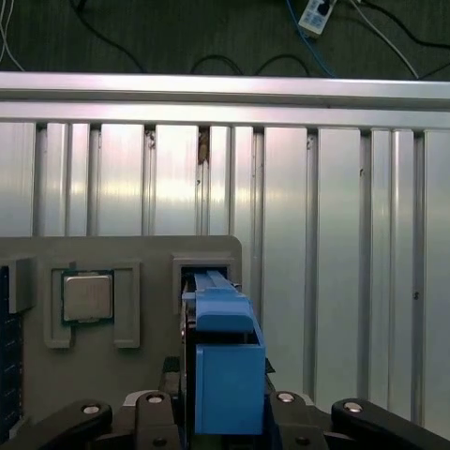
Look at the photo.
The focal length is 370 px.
How wide does the small square silver chip measure (centimeters)?
=> ~3.2 centimetres.
How far off is the small square silver chip from whoever took this picture (centimeters)?
=> ~25.2 centimetres.
What is the depth value of the ribbed metal table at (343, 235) (centimeters)?
=> ~27.2 centimetres.
